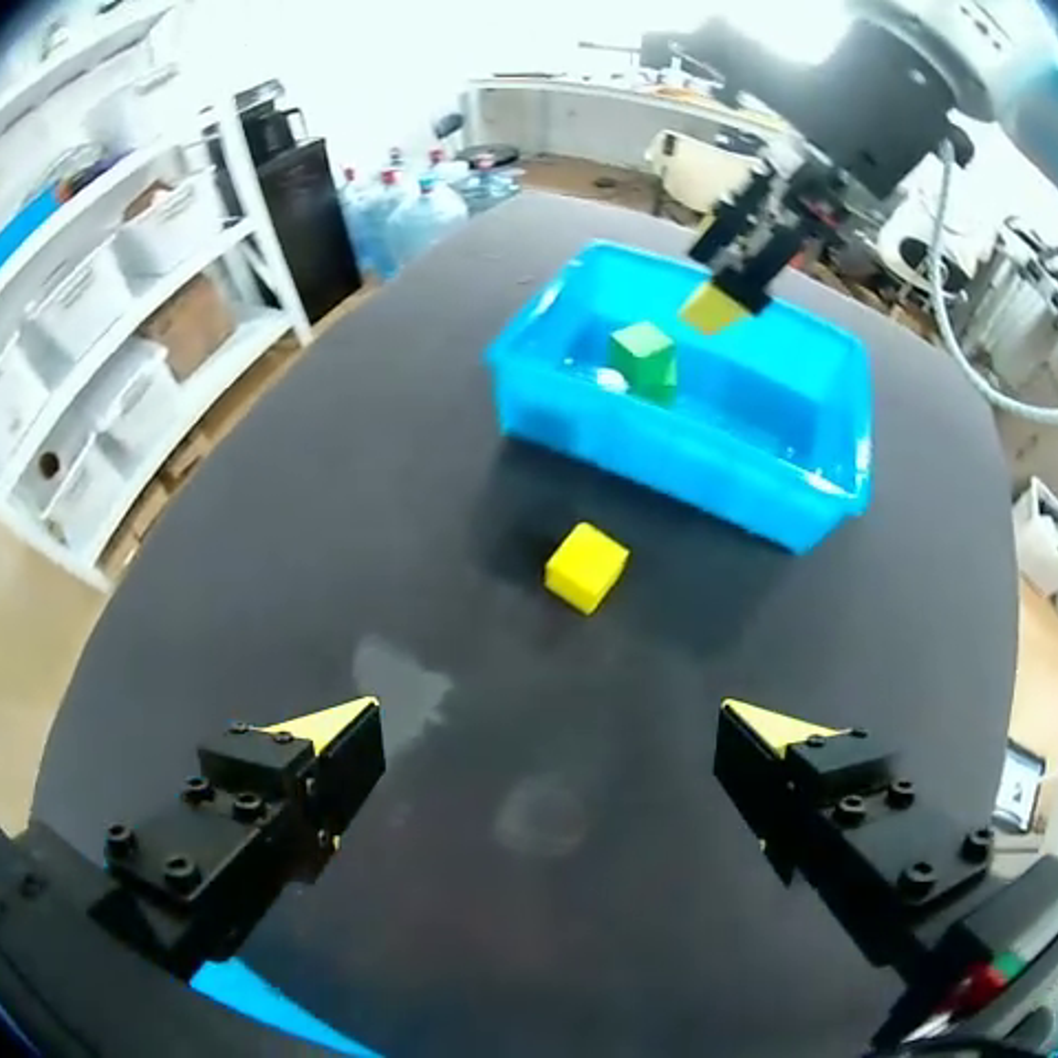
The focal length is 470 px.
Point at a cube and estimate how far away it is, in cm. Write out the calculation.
Location: (587, 565)
Edges: (555, 547), (613, 588)
Apparent span = sqrt((613 - 555)**2 + (588 - 547)**2) = 71 px
Real span ~ 3.6 cm
Depth = focal length * real span / apparent span = 470 * 3.6 / 71 = 23.8 cm
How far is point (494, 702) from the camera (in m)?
0.232
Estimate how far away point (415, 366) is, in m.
0.341
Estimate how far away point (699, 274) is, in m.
0.294
